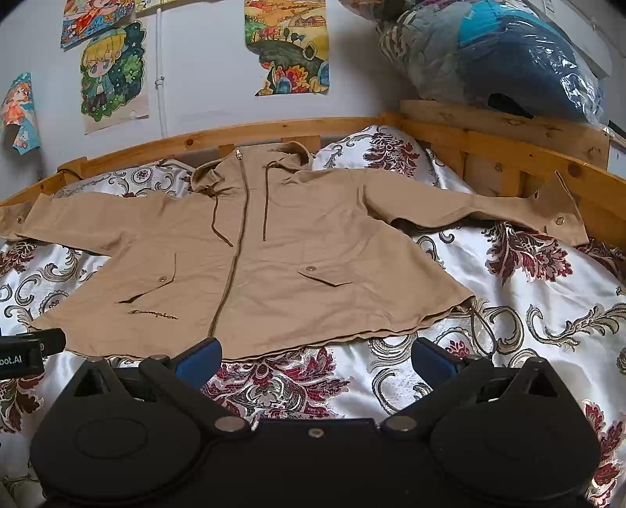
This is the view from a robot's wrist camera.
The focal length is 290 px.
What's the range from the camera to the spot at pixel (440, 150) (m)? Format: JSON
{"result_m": 0.663}
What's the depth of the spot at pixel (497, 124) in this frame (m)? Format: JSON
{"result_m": 0.471}
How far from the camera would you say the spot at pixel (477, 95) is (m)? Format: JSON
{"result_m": 0.447}
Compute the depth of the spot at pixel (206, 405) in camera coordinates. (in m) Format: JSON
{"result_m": 0.062}
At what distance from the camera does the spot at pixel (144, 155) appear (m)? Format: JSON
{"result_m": 0.720}
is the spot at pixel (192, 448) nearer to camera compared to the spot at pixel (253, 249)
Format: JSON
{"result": true}
